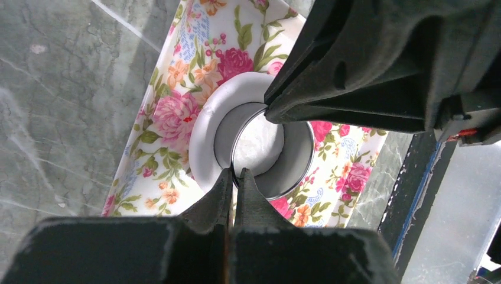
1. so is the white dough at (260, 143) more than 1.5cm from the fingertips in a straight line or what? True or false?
true
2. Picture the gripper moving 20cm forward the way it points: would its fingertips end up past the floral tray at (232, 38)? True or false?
true
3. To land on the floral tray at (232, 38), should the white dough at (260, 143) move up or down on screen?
up
